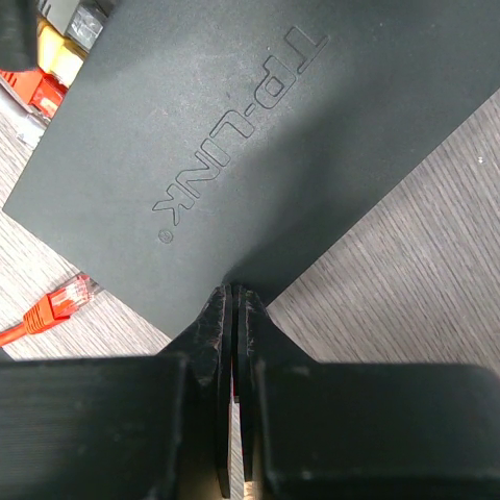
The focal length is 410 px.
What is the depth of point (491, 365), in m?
0.18
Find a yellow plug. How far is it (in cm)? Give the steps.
Location: (59, 54)
Endpoints: (42, 69), (65, 40)
Size in the image = sqrt((65 - 42)^2 + (69 - 40)^2) = 37 px
True size: about 1.3 cm
Distance from the camera = focal length * true size / size in the image = 410 * 1.3 / 37 = 14.4 cm
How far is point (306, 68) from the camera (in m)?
0.12
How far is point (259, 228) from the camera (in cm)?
14.4
